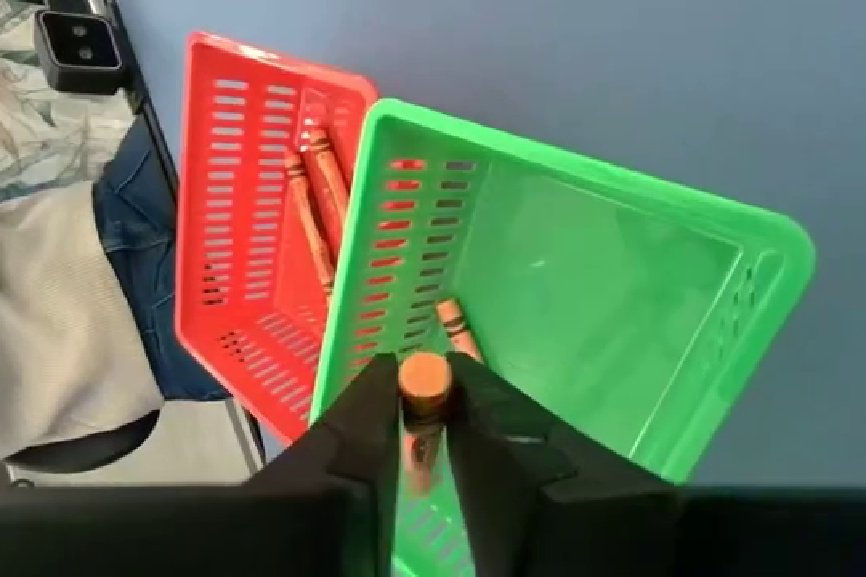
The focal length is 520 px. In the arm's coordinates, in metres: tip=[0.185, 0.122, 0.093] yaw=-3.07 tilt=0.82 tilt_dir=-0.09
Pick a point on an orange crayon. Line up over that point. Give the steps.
Orange crayon: at (427, 375)
Spot straight below the gripper: (613, 296)
Offset right in the image ≈ 0.010 m (measured parallel to the ground, though from here the point appears left of the landing spot)
Offset up in the image ≈ 0.006 m (measured parallel to the ground, though from here the point appears below the landing spot)
Image right, in the arm's axes = (cos(yaw), sin(yaw)) = (cos(-3.07), sin(-3.07)) = (-0.997, -0.072)
Image up, in the arm's axes = (-sin(yaw), cos(yaw)) = (0.072, -0.997)
Move = offset right × image right + offset up × image up = 0.010 × (-0.997, -0.072) + 0.006 × (0.072, -0.997) = (-0.010, -0.007) m
Target = tip + move = (0.185, 0.122) + (-0.010, -0.007) = (0.175, 0.115) m
Length of the move = √((-0.010)² + (-0.007)²) = 0.012 m
Lined up already (within 0.02 m)? 0.012 < 0.02, so yes
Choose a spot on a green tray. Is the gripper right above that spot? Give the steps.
Green tray: at (626, 279)
Spot straight below the gripper: (613, 296)
Offset right in the image ≈ 0.003 m
Offset up in the image ≈ 0.006 m
Image right, in the arm's axes = (cos(yaw), sin(yaw)) = (cos(-3.07), sin(-3.07)) = (-0.997, -0.072)
Image up, in the arm's axes = (-sin(yaw), cos(yaw)) = (0.072, -0.997)
Move = offset right × image right + offset up × image up = 0.003 × (-0.997, -0.072) + 0.006 × (0.072, -0.997) = (-0.003, -0.006) m
Target = tip + move = (0.185, 0.122) + (-0.003, -0.006) = (0.182, 0.116) m
Length of the move = √((-0.003)² + (-0.006)²) = 0.007 m
Lined up (within 0.02 m)? 0.007 < 0.02, so yes
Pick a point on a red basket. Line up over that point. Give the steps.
Red basket: at (252, 310)
Spot straight below the gripper: (613, 296)
Offset right in the image ≈ -0.186 m
Offset up in the image ≈ -0.041 m
Image right, in the arm's axes = (cos(yaw), sin(yaw)) = (cos(-3.07), sin(-3.07)) = (-0.997, -0.072)
Image up, in the arm's axes = (-sin(yaw), cos(yaw)) = (0.072, -0.997)
Move = offset right × image right + offset up × image up = -0.186 × (-0.997, -0.072) + (-0.041) × (0.072, -0.997) = (0.182, 0.054) m
Target = tip + move = (0.185, 0.122) + (0.182, 0.054) = (0.367, 0.176) m
Length of the move = √(0.182² + 0.054²) = 0.190 m
Lined up already (within 0.02 m)? 0.190 ≥ 0.02, so no
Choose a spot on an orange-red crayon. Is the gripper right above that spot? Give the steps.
Orange-red crayon: at (448, 306)
Spot straight below the gripper: (613, 296)
Offset right in the image ≈ -0.060 m
Offset up in the image ≈ -0.015 m
Image right, in the arm's axes = (cos(yaw), sin(yaw)) = (cos(-3.07), sin(-3.07)) = (-0.997, -0.072)
Image up, in the arm's axes = (-sin(yaw), cos(yaw)) = (0.072, -0.997)
Move = offset right × image right + offset up × image up = -0.060 × (-0.997, -0.072) + (-0.015) × (0.072, -0.997) = (0.059, 0.019) m
Target = tip + move = (0.185, 0.122) + (0.059, 0.019) = (0.244, 0.141) m
Length of the move = √(0.059² + 0.019²) = 0.062 m
Lined up (within 0.02 m)? 0.062 ≥ 0.02, so no
